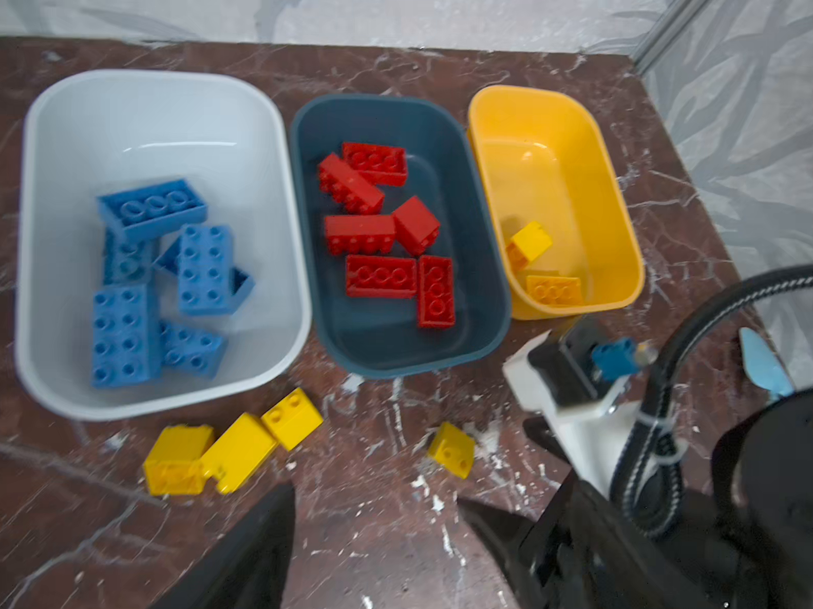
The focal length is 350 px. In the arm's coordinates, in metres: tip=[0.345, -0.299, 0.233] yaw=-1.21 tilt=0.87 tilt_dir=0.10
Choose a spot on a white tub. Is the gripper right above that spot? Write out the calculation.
White tub: pixel (26, 239)
Where the gripper would land: (354, 465)
Error right in the image ~ -0.216 m
Error up in the image ~ 0.126 m
Image right, in the arm's axes = (cos(yaw), sin(yaw)) = (cos(-1.21), sin(-1.21)) = (0.353, -0.936)
Image up, in the arm's axes = (-sin(yaw), cos(yaw)) = (0.936, 0.353)
Move = error right * image right + error up * image up = -0.216 * (0.353, -0.936) + 0.126 * (0.936, 0.353) = (0.042, 0.247) m
New position = tip + move = (0.345, -0.299) + (0.042, 0.247) = (0.387, -0.052) m
Length of the move = sqrt(0.042**2 + 0.247**2) = 0.251 m
Lined up (within 0.02 m)? 0.251 >= 0.02, so no
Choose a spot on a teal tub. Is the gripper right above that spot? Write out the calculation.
Teal tub: pixel (404, 370)
Where the gripper would land: (354, 465)
Error right in the image ~ 0.025 m
Error up in the image ~ 0.063 m
Image right, in the arm's axes = (cos(yaw), sin(yaw)) = (cos(-1.21), sin(-1.21)) = (0.353, -0.936)
Image up, in the arm's axes = (-sin(yaw), cos(yaw)) = (0.936, 0.353)
Move = error right * image right + error up * image up = 0.025 * (0.353, -0.936) + 0.063 * (0.936, 0.353) = (0.068, -0.001) m
New position = tip + move = (0.345, -0.299) + (0.068, -0.001) = (0.413, -0.300) m
Length of the move = sqrt(0.068**2 + (-0.001)**2) = 0.068 m
Lined up (within 0.02 m)? 0.068 >= 0.02, so no
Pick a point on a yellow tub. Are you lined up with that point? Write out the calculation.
Yellow tub: pixel (627, 224)
Where the gripper would land: (354, 465)
Error right in the image ~ 0.266 m
Error up in the image ~ 0.223 m
Image right, in the arm's axes = (cos(yaw), sin(yaw)) = (cos(-1.21), sin(-1.21)) = (0.353, -0.936)
Image up, in the arm's axes = (-sin(yaw), cos(yaw)) = (0.936, 0.353)
Move = error right * image right + error up * image up = 0.266 * (0.353, -0.936) + 0.223 * (0.936, 0.353) = (0.303, -0.170) m
New position = tip + move = (0.345, -0.299) + (0.303, -0.170) = (0.648, -0.469) m
Length of the move = sqrt(0.303**2 + (-0.170)**2) = 0.347 m
Lined up (within 0.02 m)? 0.347 >= 0.02, so no
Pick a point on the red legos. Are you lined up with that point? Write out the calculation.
Red legos: pixel (381, 275)
Where the gripper would land: (354, 465)
Error right in the image ~ 0.010 m
Error up in the image ~ 0.154 m
Image right, in the arm's axes = (cos(yaw), sin(yaw)) = (cos(-1.21), sin(-1.21)) = (0.353, -0.936)
Image up, in the arm's axes = (-sin(yaw), cos(yaw)) = (0.936, 0.353)
Move = error right * image right + error up * image up = 0.010 * (0.353, -0.936) + 0.154 * (0.936, 0.353) = (0.148, 0.045) m
New position = tip + move = (0.345, -0.299) + (0.148, 0.045) = (0.493, -0.254) m
Length of the move = sqrt(0.148**2 + 0.045**2) = 0.155 m
Lined up (within 0.02 m)? 0.155 >= 0.02, so no
